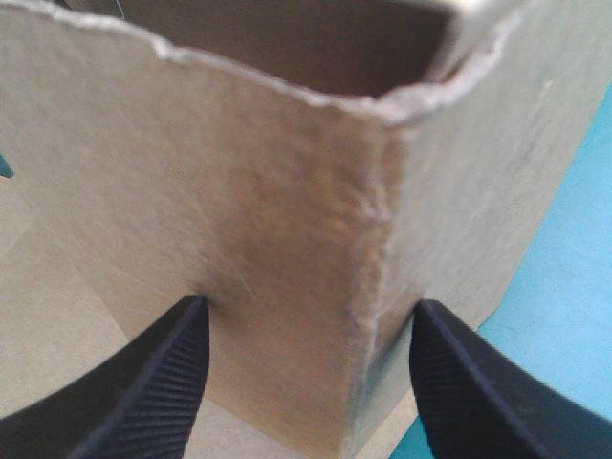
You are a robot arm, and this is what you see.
Query: How much distance separates the camera from the box at <238, 238>?
[A] 0.04 m
[B] 0.06 m
[C] 0.09 m
[D] 0.14 m
Result: [C] 0.09 m
Query: Looking at this photo, what's the depth of the spot at pixel <51, 257>?
[A] 0.15 m
[B] 0.30 m
Result: [B] 0.30 m
Query: How far off is the spot at pixel <179, 330> from the box at <238, 238>? Give it in meters. A rough figure will do.
Result: 0.02 m.
Query: Distance between the spot at pixel <331, 163> and the spot at pixel <210, 210> please
[A] 0.04 m
[B] 0.06 m
Result: [A] 0.04 m
